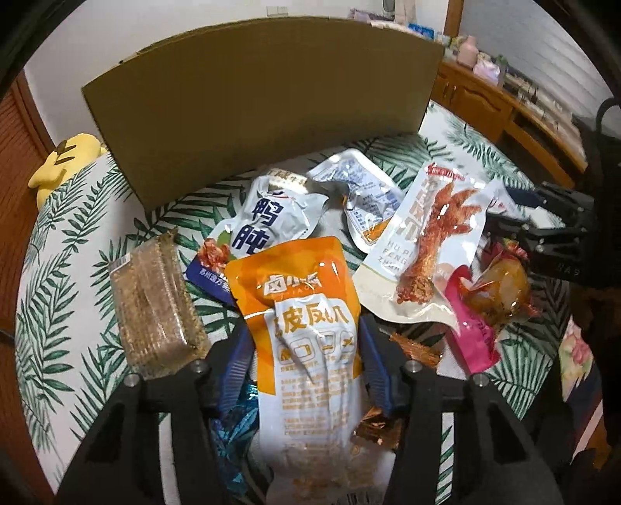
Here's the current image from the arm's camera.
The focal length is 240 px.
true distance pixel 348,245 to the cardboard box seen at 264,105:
11.6 cm.
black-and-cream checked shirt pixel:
No black-and-cream checked shirt visible.
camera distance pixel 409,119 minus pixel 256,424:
12.4 cm.
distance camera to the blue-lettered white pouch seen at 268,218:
13.5 cm.
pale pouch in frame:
True.
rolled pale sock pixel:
No rolled pale sock visible.
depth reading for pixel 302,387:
9.7 cm.
